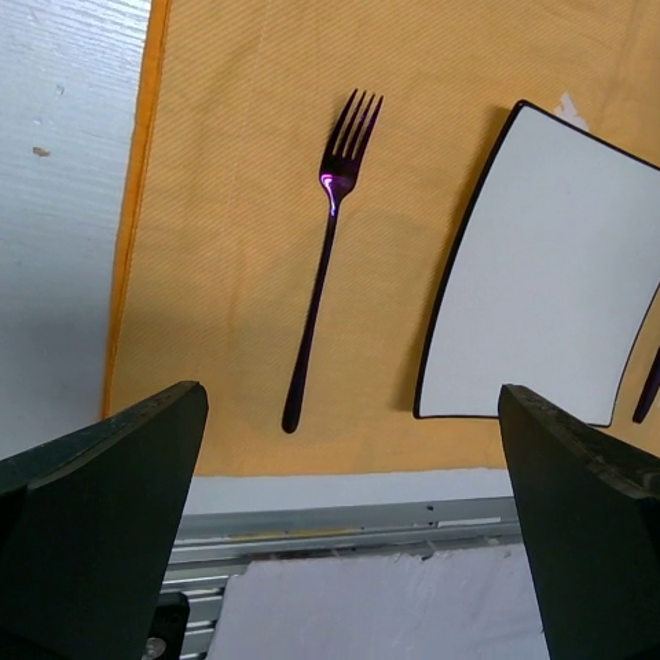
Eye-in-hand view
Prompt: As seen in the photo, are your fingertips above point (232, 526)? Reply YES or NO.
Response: YES.

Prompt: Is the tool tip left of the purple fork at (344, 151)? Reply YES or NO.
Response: NO

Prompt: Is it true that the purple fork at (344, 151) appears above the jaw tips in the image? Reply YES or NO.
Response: YES.

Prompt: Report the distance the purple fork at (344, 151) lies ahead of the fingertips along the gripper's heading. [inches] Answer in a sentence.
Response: The axial distance from the jaws to the purple fork at (344, 151) is 7.6 in.

